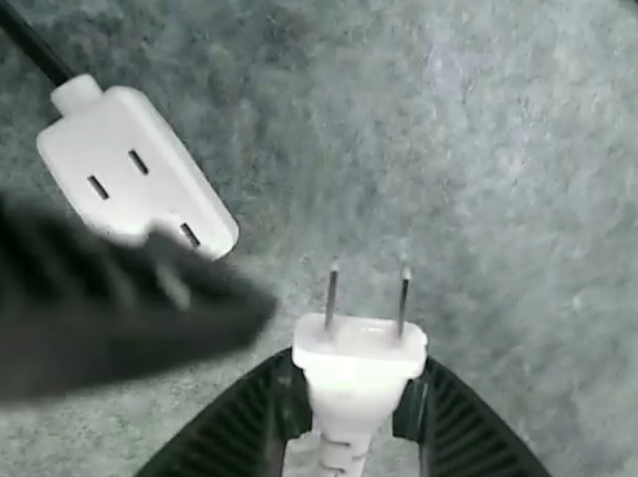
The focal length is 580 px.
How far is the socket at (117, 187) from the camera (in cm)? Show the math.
Physical size ~ 3.2 cm
Endpoints: (79, 215), (181, 143)
Size in the image = sqrt((181 - 79)**2 + (215 - 143)**2) = 125 px
Distance from the camera = focal length * physical size / size in the image = 580 * 3.2 / 125 = 14.8 cm
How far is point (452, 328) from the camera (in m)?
0.196
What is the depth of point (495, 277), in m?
0.193
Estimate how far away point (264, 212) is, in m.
0.176
